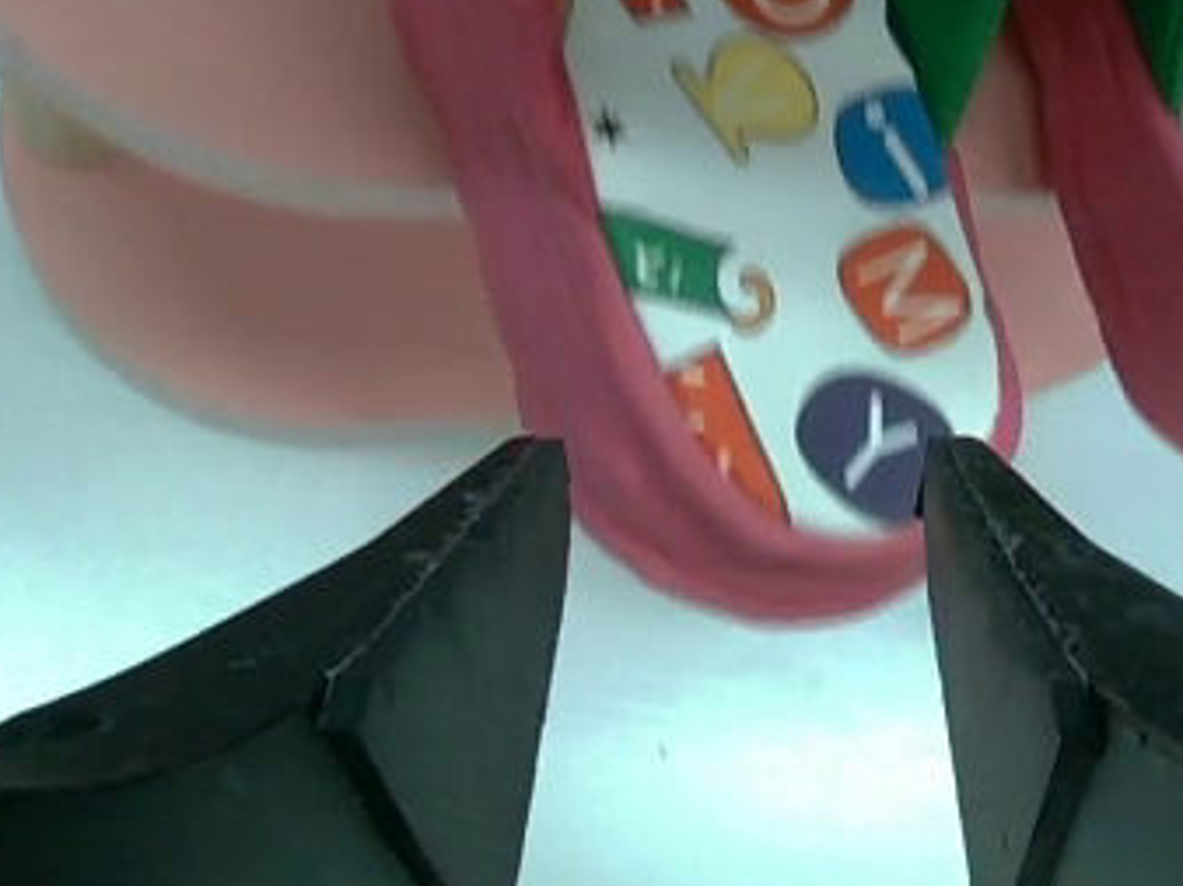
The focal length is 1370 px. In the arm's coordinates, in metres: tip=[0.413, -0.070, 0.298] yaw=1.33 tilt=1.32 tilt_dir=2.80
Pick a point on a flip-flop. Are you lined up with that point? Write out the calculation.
Flip-flop: pixel (698, 61)
Spot straight below the gripper: (426, 731)
Offset right in the image: about 0.008 m
Offset up in the image: about 0.083 m
Image right, in the arm's axes = (cos(yaw), sin(yaw)) = (cos(1.33), sin(1.33)) = (0.238, 0.971)
Image up, in the arm's axes = (-sin(yaw), cos(yaw)) = (-0.971, 0.238)
Move = offset right * image right + offset up * image up = 0.008 * (0.238, 0.971) + 0.083 * (-0.971, 0.238) = (-0.079, 0.028) m
New position = tip + move = (0.413, -0.070) + (-0.079, 0.028) = (0.334, -0.042) m
Length of the move = sqrt((-0.079)^2 + 0.028^2) = 0.084 m
Lined up (within 0.02 m)? 0.084 >= 0.02, so no
